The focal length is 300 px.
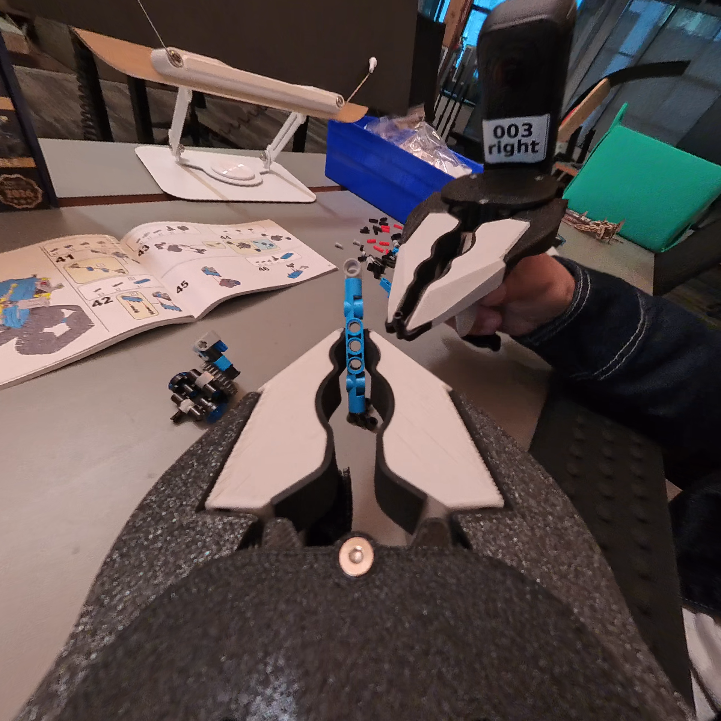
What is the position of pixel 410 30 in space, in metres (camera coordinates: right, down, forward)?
(0.071, -0.469, 0.430)

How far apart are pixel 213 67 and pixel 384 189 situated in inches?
11.91

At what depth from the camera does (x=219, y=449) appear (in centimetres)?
7.5

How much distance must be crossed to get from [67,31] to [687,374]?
387.3cm

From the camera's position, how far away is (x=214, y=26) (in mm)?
296

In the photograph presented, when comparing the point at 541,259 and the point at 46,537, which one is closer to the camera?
the point at 46,537

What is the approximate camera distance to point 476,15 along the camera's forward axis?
467.1 centimetres

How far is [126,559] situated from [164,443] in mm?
150

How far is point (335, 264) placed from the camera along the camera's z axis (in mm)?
383

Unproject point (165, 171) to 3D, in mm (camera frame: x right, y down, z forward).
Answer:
(-264, -256, 410)

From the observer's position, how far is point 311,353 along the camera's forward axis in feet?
0.368

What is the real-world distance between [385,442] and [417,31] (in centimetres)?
175.1

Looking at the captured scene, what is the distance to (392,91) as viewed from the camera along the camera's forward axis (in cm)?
44.7

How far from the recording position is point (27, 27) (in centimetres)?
232.5

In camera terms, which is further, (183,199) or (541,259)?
(183,199)

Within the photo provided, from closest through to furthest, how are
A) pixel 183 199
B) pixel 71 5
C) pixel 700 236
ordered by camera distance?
1. pixel 71 5
2. pixel 183 199
3. pixel 700 236

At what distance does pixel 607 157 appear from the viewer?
3.414 feet

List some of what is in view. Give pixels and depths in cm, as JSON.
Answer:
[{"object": "open instruction booklet", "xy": [156, 273], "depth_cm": 27.3}, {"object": "small brick assembly", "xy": [202, 382], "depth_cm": 19.2}, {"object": "blue beam", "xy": [354, 343], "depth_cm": 12.6}, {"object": "grey table", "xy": [78, 448], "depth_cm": 16.8}]
